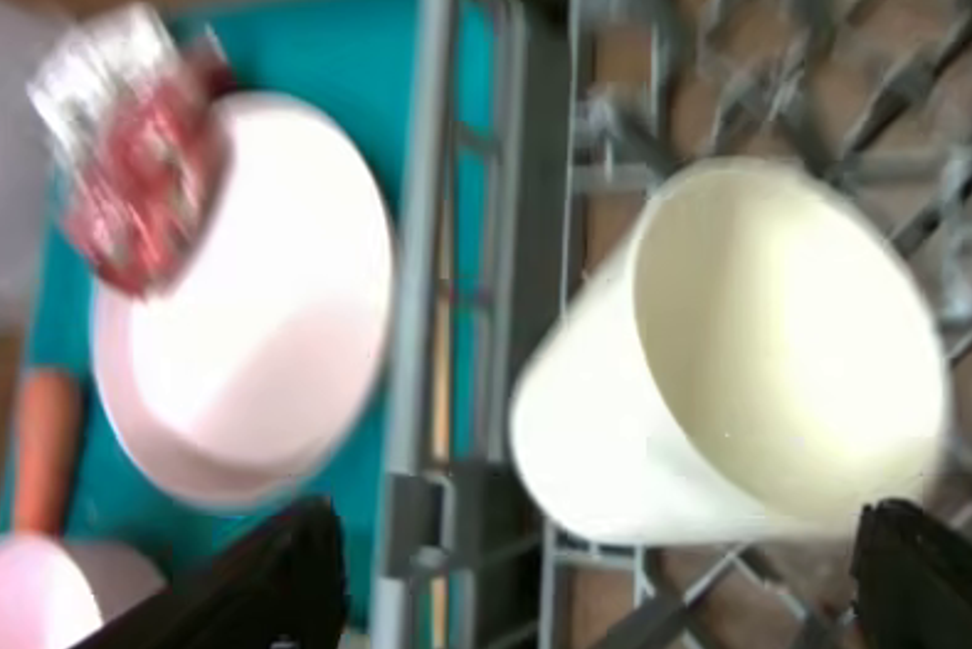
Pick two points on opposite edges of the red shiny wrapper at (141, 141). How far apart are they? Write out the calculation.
Physical size ≈ 14.0 cm
Endpoints: (109, 13), (176, 276)
Apparent size = sqrt((176 - 109)^2 + (276 - 13)^2) = 271 px
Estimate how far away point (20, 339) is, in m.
0.46
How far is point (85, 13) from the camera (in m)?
0.48
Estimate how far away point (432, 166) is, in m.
0.24
